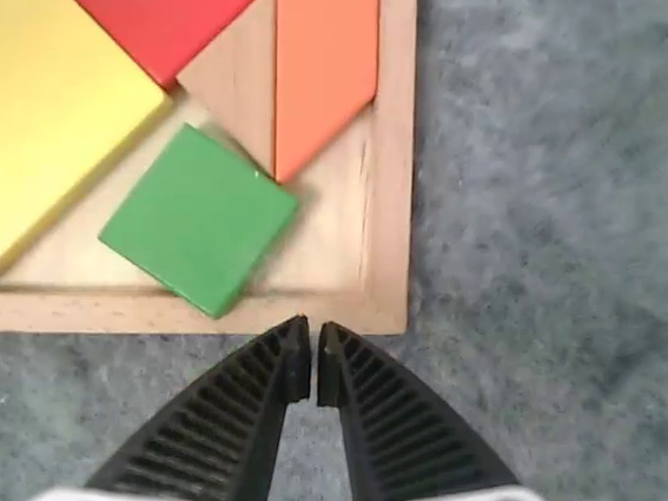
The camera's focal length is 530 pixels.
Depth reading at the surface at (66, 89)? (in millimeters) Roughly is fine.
roughly 133 millimetres

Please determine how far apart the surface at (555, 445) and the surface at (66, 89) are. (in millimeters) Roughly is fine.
roughly 163 millimetres

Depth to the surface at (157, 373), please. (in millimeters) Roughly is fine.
roughly 147 millimetres

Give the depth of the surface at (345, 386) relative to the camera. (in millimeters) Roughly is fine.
roughly 106 millimetres

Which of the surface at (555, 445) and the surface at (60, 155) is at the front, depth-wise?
the surface at (60, 155)

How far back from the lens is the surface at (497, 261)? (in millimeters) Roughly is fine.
roughly 150 millimetres

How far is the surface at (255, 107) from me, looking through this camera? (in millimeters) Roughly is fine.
roughly 135 millimetres

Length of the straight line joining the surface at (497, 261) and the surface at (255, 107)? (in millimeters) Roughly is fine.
roughly 78 millimetres

